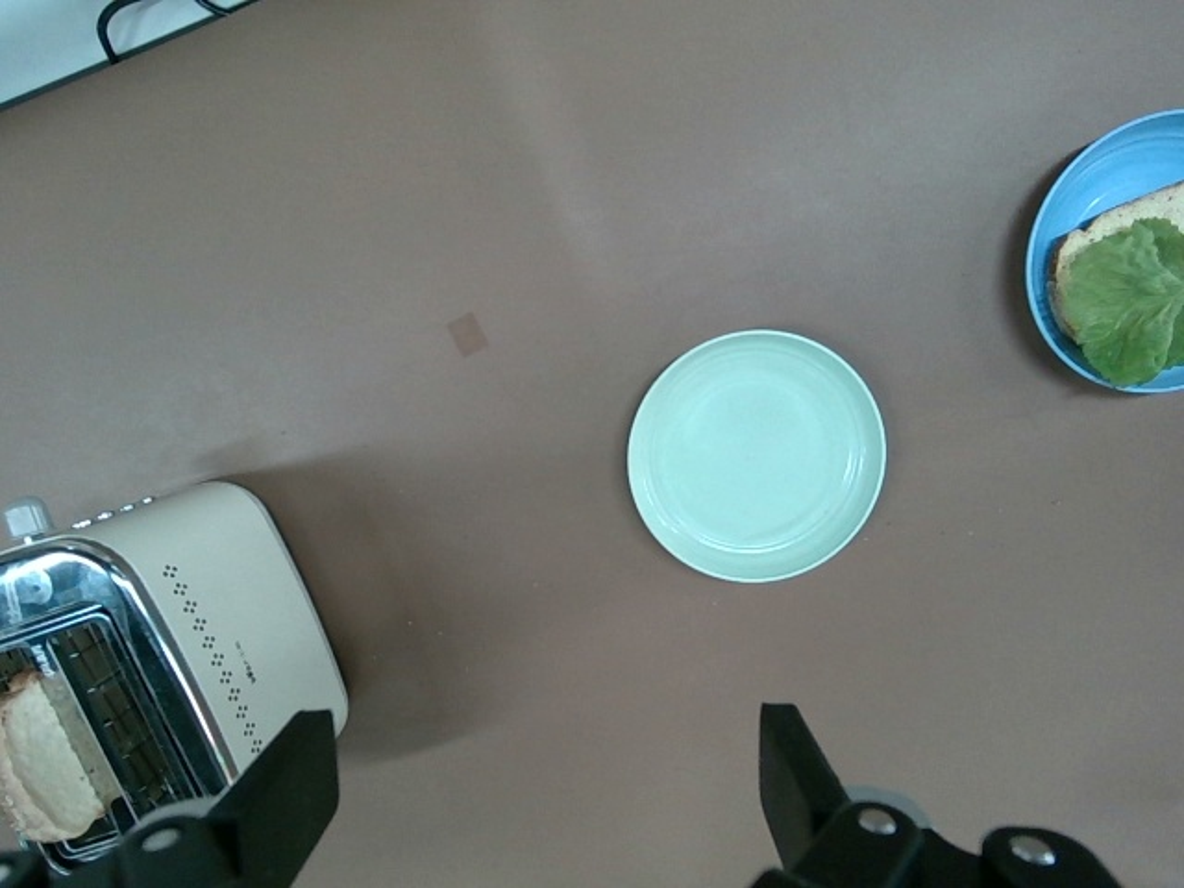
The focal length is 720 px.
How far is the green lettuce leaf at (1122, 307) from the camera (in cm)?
51.6
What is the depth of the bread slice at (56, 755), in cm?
40.9
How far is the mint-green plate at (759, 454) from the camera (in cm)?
55.8
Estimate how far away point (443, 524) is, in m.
0.602
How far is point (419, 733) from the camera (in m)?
0.639
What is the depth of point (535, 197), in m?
0.550
